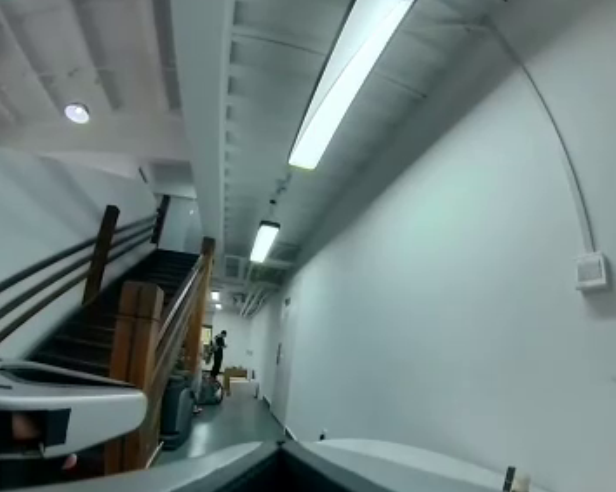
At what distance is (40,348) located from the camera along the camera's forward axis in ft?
5.393

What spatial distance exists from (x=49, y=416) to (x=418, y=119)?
1.902 metres

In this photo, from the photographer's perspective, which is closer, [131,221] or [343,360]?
[343,360]

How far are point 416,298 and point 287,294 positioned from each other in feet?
9.905

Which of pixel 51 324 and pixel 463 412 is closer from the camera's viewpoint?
pixel 463 412

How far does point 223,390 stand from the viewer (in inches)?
159.60

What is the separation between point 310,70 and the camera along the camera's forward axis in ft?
4.915

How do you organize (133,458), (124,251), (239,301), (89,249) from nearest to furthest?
1. (133,458)
2. (89,249)
3. (124,251)
4. (239,301)

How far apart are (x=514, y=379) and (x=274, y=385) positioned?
12.650 feet

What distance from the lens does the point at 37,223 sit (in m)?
1.737

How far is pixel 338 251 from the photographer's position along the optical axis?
8.028ft

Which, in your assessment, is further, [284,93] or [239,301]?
[239,301]

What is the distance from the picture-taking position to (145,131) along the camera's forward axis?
366.3cm

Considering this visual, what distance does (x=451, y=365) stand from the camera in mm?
907

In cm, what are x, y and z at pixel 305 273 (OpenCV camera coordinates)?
(-3.0, 35.0, 336.2)

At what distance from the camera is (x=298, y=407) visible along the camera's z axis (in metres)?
2.470

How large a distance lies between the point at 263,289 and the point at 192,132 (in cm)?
322.8

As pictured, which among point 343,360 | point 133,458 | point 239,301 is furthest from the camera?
point 239,301

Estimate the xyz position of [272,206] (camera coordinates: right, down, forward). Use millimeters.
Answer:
(-388, -450, 2951)

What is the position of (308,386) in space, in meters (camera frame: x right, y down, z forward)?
(0.031, 1.379, 2.350)

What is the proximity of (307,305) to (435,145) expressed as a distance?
217.9 centimetres

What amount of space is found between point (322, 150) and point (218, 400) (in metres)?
3.962

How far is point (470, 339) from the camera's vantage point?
0.868 metres
